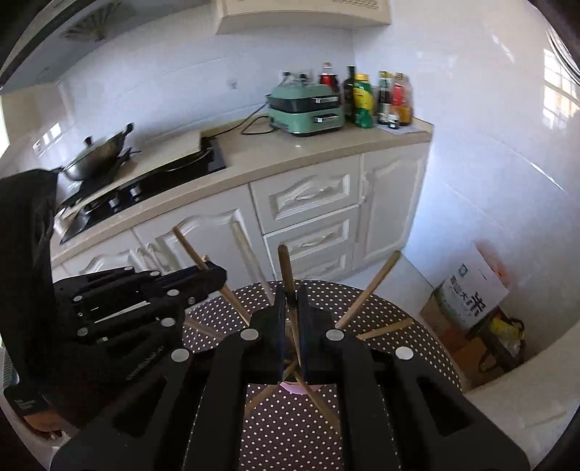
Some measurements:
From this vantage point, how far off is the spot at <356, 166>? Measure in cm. approximately 74 centimetres
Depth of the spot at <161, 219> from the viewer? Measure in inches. approximately 23 inches
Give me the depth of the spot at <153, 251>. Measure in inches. approximately 25 inches
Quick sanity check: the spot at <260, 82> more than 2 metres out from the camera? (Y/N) N
